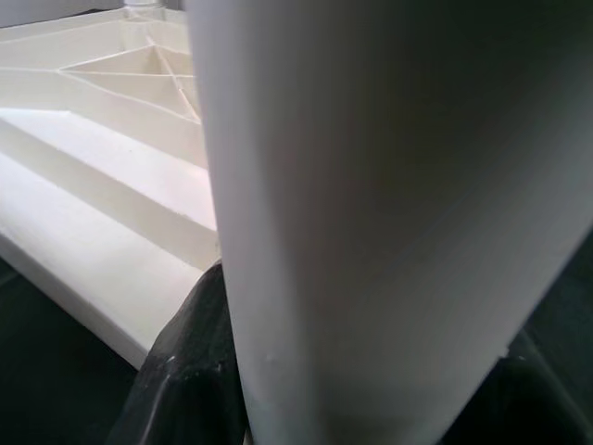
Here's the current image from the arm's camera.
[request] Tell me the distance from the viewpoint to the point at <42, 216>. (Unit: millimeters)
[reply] 164 millimeters or so.
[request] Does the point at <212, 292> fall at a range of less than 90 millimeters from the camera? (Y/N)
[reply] Y
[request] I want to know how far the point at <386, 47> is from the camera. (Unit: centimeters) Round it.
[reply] I'd estimate 4 centimeters.
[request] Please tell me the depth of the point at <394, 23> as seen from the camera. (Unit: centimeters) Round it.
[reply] Close to 4 centimeters.
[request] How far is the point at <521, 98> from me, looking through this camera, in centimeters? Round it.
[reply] Somewhere near 5 centimeters.
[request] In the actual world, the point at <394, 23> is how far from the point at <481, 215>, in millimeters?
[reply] I'd say 28 millimeters.
